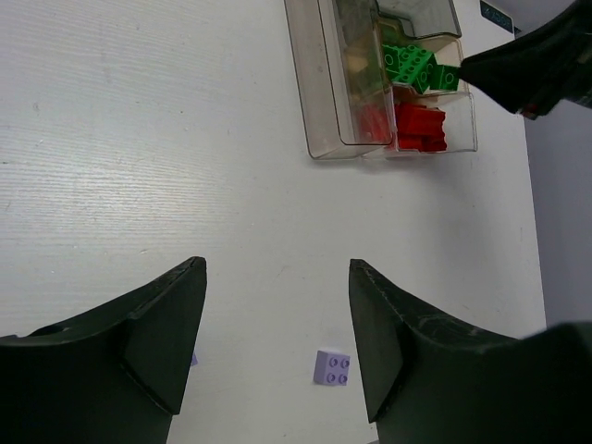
In pixel coordinates where y counts downward from the top row, which of the lilac lego located at x=331, y=369 or the green lego located at x=445, y=79 has the smaller y value?
the green lego
Would an arrow drawn from the gripper pointing toward the lilac lego located at x=331, y=369 aim to the right or left?
right
To put a marker next to the green lego located at x=445, y=79 on the side farthest from the lilac lego located at x=331, y=369, should it go on the left or right of the green lego located at x=445, y=79 in the photo?
right
Which direction, right or left, would you tug the green lego located at x=445, y=79 to get it nearer the middle of the image?
left
After applying np.flipud to the image, which would appear higher, the green lego located at x=445, y=79 or the lilac lego located at x=331, y=369?
the lilac lego
